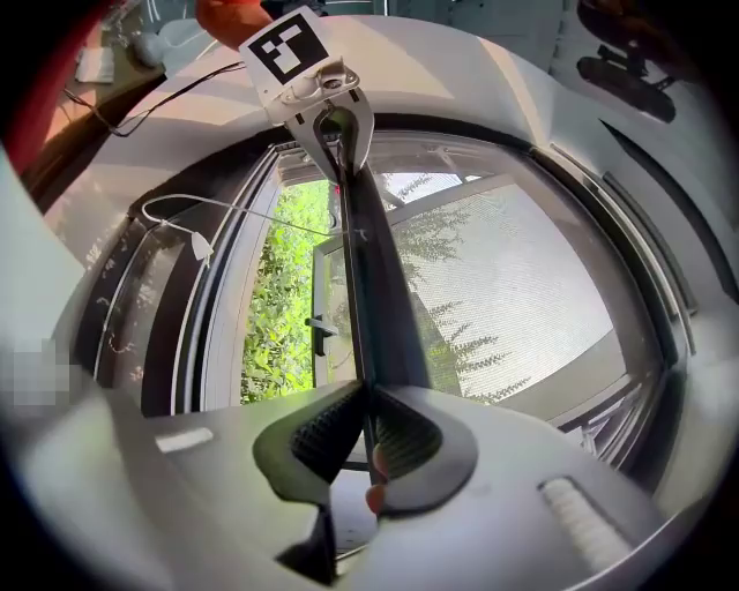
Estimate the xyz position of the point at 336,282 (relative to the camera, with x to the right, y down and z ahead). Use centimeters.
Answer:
(-10.7, -4.4, 58.2)

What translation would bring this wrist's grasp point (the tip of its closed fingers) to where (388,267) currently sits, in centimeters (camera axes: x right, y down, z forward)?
(2.2, -7.3, 1.9)

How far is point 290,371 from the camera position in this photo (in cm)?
52.9

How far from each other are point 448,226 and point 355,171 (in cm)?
39.5

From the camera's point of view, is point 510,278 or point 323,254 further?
point 323,254

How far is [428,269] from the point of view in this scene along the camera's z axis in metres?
0.464

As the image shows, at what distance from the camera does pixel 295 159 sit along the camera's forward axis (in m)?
0.356

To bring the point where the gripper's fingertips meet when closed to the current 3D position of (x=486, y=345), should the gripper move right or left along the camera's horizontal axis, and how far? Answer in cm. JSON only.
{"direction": "right", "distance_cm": 27.4}

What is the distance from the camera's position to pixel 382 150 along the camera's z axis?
372 millimetres

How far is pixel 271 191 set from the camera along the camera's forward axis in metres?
0.364

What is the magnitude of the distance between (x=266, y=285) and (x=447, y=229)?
1.911 feet

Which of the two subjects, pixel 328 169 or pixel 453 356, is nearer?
pixel 328 169

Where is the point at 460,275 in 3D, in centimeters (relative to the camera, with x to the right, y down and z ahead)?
(23.7, -5.2, 42.3)

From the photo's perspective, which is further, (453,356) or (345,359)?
(345,359)

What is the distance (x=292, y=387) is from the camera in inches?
20.14

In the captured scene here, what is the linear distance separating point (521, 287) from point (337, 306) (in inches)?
19.99

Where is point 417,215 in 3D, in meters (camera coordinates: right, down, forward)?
(0.162, -0.265, 0.542)

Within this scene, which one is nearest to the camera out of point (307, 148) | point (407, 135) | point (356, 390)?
point (356, 390)

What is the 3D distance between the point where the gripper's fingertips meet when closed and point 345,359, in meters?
0.384

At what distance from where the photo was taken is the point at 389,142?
13.49 inches

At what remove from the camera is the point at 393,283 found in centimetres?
12.3

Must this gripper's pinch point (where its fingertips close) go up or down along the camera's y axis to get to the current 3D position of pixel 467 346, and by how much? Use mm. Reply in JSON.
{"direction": "down", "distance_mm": 65}

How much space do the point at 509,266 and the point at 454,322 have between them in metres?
0.210

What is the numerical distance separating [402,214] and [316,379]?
55.8 cm

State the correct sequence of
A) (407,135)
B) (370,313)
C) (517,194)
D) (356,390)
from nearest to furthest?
(356,390) → (370,313) → (407,135) → (517,194)

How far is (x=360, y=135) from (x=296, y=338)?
62.2 centimetres

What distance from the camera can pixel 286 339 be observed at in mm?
561
